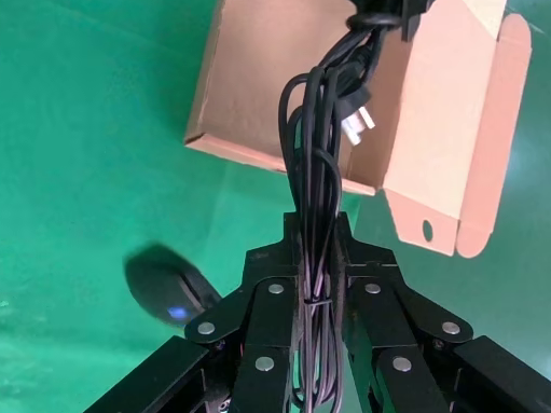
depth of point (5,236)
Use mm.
352 millimeters
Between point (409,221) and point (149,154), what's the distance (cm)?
27.7 centimeters
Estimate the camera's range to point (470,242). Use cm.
54.1 centimeters
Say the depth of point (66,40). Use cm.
36.4 centimeters
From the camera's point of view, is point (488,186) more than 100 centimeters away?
No
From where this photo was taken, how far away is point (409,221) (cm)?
50.2 centimeters
